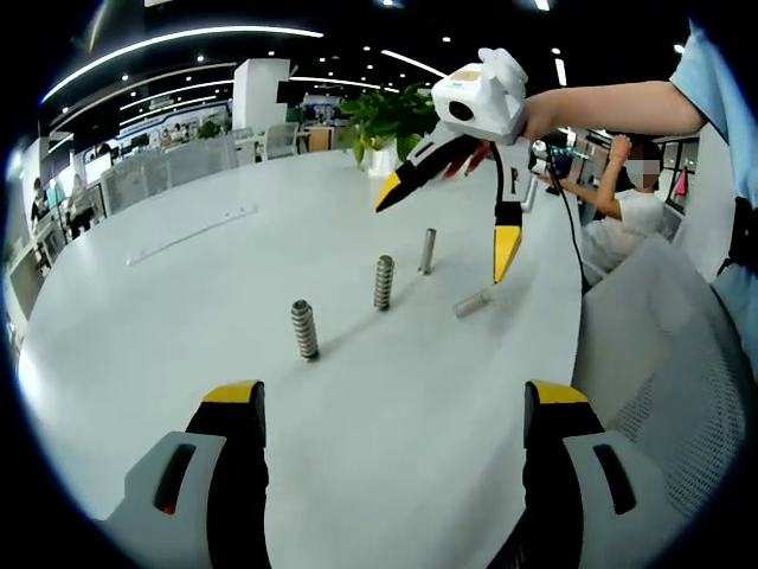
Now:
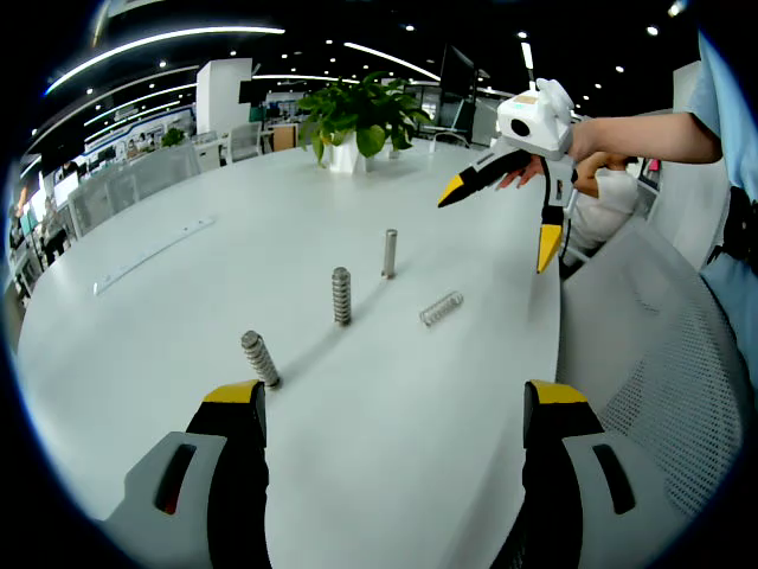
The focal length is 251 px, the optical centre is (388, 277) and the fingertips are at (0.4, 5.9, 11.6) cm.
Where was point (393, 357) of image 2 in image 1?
[426, 343]
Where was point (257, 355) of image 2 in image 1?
[305, 322]
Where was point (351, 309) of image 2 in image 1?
[390, 297]
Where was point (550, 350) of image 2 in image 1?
[568, 353]
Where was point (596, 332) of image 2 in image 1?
[612, 340]
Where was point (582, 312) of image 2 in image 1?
[600, 321]
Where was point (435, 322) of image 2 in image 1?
[466, 316]
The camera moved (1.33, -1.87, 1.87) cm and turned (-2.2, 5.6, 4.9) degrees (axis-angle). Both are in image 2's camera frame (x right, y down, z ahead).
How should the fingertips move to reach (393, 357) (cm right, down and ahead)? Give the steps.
In image 1: (426, 343)
Lens distortion: small
Corrected for the turn = (426, 343) rotated by (2.2, -5.6, -4.9) degrees = (406, 330)
Parallax in y = 330 - 357 = -27 px
Pixels from centre = 330 - 277 = 53 px
Depth = (focal length × move down - pixels from centre × move ahead) / parallax = (251 × (-1.87) - 53 × 1.87) / (-27) = (-469.37 - 99.11) / (-27) = -568.48 / (-27) = 21.1 cm
Right of the camera ≈ 0.5 cm
Down from the camera ≈ 6.9 cm
Offset = (right, down, depth) - fingertips = (0.5, 6.9, 21.1) - (0.4, 5.9, 11.6) = (0.1, 1.0, 9.5) cm
Between the fingers? no
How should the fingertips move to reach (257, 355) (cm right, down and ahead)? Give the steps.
In image 1: (305, 322)
Lens distortion: too large to triangulate
Depth ≈ 14.2 cm
Right of the camera ≈ -8.5 cm
Down from the camera ≈ 5.1 cm
Offset = (right, down, depth) - fingertips = (-8.5, 5.1, 14.2) - (0.4, 5.9, 11.6) = (-8.9, -0.8, 2.6) cm
Between the fingers? no
